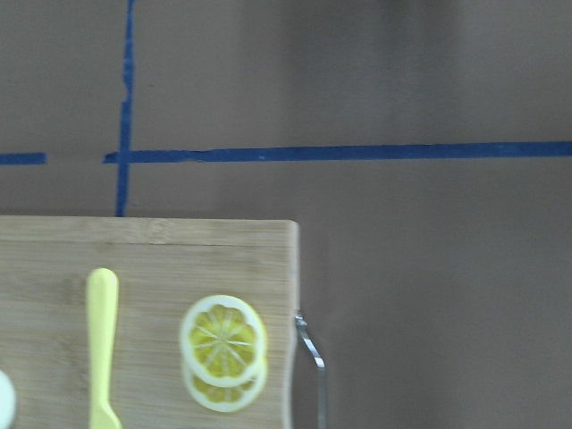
the spot at pixel (434, 136) distance from lens = 27.6 centimetres
the spot at pixel (498, 213) depth value = 26.5 centimetres
sensor-to-spot at pixel (79, 58) distance = 33.7 centimetres
depth at the spot at pixel (336, 206) = 28.5 centimetres
farther from viewpoint the spot at pixel (439, 126) vs the spot at pixel (81, 64) = the spot at pixel (81, 64)
